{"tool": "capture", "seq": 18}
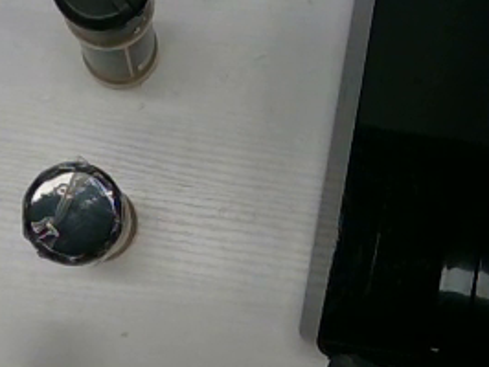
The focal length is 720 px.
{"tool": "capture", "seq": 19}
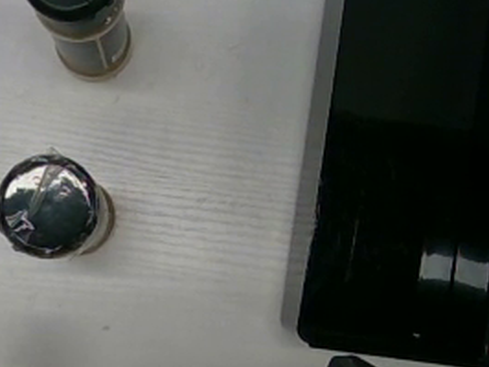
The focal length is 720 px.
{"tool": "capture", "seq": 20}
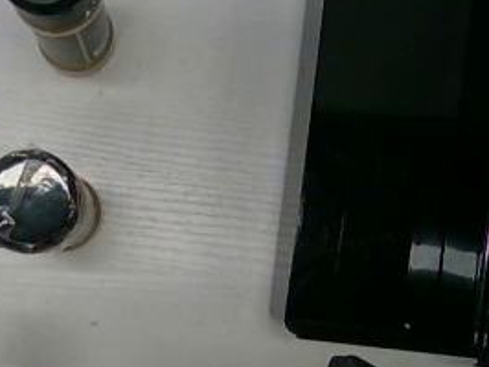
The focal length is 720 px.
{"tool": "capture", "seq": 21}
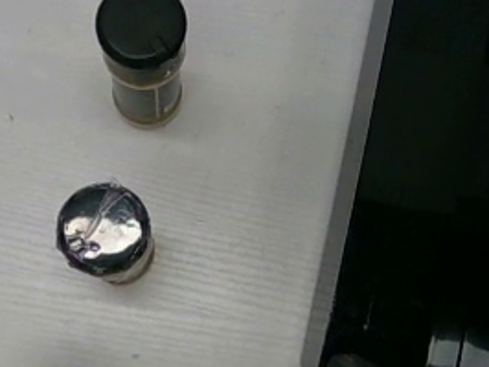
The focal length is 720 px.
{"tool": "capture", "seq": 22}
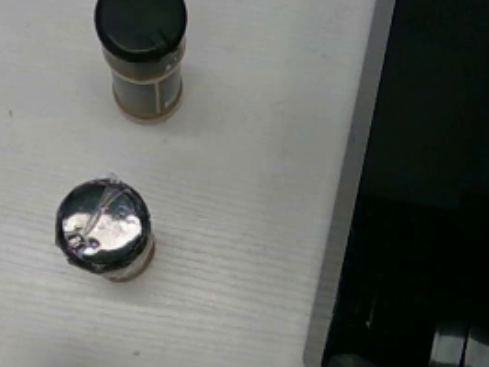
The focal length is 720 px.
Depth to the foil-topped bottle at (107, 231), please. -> About 302 millimeters.
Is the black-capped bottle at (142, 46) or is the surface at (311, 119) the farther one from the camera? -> The surface at (311, 119).
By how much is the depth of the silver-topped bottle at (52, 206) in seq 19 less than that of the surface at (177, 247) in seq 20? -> 108 millimeters.
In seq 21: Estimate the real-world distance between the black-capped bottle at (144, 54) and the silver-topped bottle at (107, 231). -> About 81 millimeters.
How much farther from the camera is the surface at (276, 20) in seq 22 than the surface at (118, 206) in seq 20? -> 62 millimeters.
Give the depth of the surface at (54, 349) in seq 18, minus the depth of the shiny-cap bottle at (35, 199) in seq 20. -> 99 millimeters.
